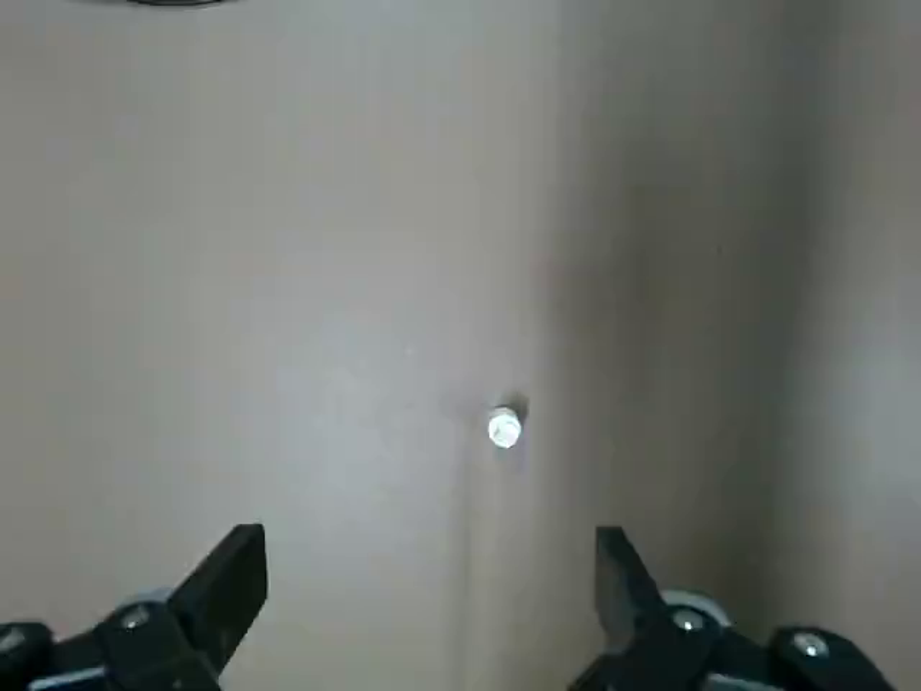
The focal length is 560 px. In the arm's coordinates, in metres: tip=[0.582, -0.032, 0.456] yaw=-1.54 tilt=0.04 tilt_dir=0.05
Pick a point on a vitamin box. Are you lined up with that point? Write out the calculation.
Vitamin box: pixel (504, 426)
Where the gripper would land: (463, 364)
Offset right in the image ~ 0.042 m
Offset up in the image ~ -0.058 m
Image right, in the arm's axes = (cos(yaw), sin(yaw)) = (cos(-1.54), sin(-1.54)) = (0.031, -1.000)
Image up, in the arm's axes = (-sin(yaw), cos(yaw)) = (1.000, 0.031)
Move = offset right * image right + offset up * image up = 0.042 * (0.031, -1.000) + (-0.058) * (1.000, 0.031) = (-0.057, -0.044) m
Target = tip + move = (0.582, -0.032) + (-0.057, -0.044) = (0.525, -0.076) m
Distance to move = sqrt((-0.057)**2 + (-0.044)**2) = 0.072 m
Lined up (within 0.02 m)? 0.072 >= 0.02, so no
